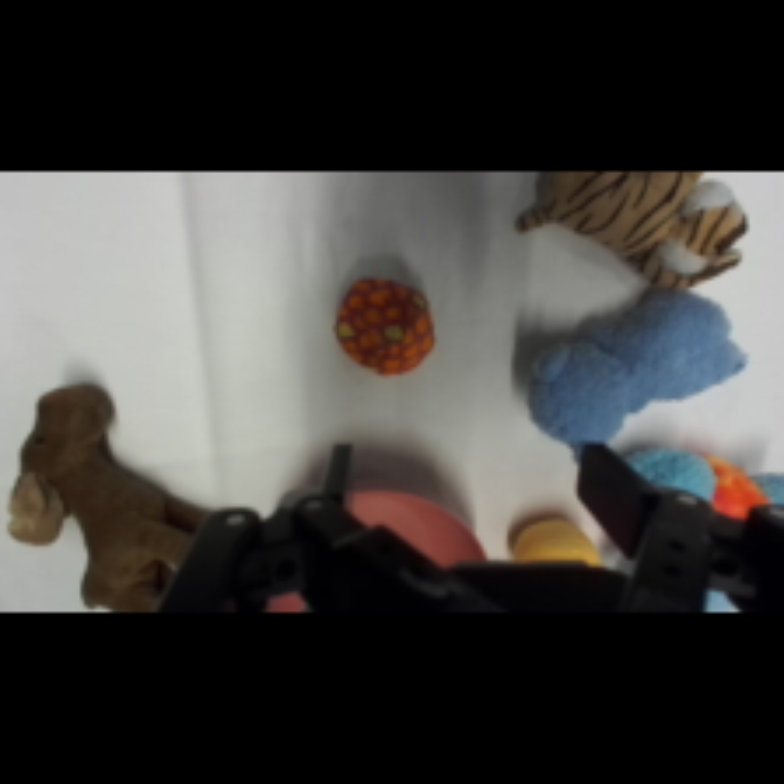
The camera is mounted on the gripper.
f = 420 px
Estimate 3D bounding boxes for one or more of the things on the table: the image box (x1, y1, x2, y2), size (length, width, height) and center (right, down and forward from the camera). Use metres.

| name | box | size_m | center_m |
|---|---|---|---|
| orange patterned ball | [336, 280, 434, 374] | [0.064, 0.059, 0.055] | [-0.004, -0.047, 0.300] |
| blue plush toy | [528, 290, 746, 452] | [0.145, 0.071, 0.073] | [0.163, -0.020, 0.303] |
| brown plush dog | [10, 385, 206, 612] | [0.172, 0.097, 0.057] | [-0.223, 0.089, 0.328] |

